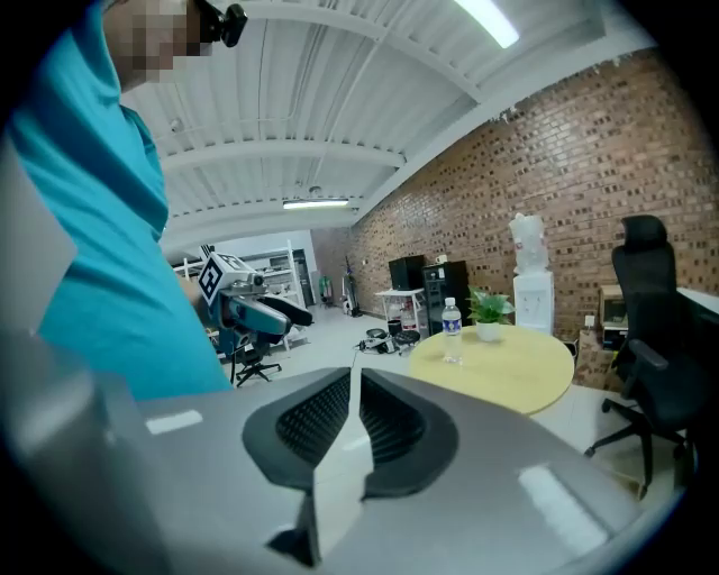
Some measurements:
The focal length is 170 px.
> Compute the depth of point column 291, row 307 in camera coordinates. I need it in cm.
roughly 29.3 centimetres
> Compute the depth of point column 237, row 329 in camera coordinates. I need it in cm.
roughly 23.4 centimetres
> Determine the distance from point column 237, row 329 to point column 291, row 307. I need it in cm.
roughly 9.9 centimetres
